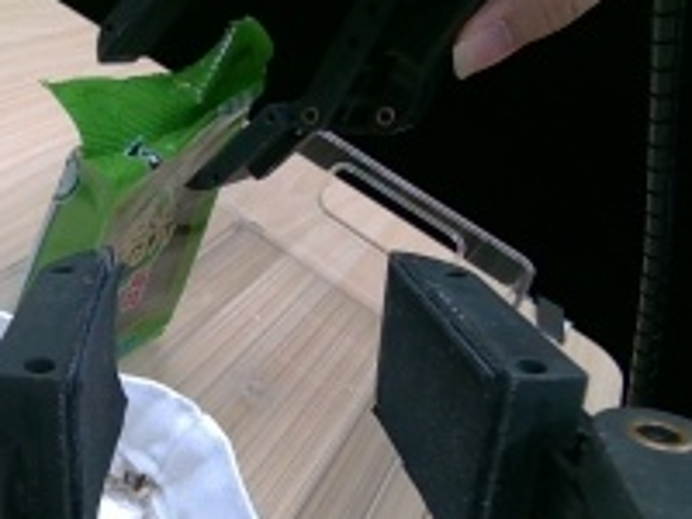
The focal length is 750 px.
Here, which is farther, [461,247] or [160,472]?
[461,247]

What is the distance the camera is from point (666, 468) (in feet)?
0.243

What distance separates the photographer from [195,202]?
269mm

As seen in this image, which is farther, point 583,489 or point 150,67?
point 150,67

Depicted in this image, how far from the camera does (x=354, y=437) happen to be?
1.211 feet

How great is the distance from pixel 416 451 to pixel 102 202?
12.9 cm

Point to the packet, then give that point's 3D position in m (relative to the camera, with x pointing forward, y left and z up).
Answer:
[150, 219], at (0.235, 0.063, 0.013)

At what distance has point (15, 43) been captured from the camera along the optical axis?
0.510 metres

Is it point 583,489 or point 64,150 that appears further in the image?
point 64,150

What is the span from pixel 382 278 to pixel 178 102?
0.914 feet

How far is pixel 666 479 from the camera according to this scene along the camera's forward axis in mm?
73

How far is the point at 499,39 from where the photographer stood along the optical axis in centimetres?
21.1

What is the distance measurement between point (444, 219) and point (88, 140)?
0.861 ft

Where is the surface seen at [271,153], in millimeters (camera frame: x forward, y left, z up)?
(236, 24, 33)

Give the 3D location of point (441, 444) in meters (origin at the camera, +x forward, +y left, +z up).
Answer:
(0.096, -0.011, -0.023)

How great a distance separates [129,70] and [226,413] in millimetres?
326

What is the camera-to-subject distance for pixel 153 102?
219 millimetres

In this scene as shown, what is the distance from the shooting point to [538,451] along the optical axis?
0.282ft
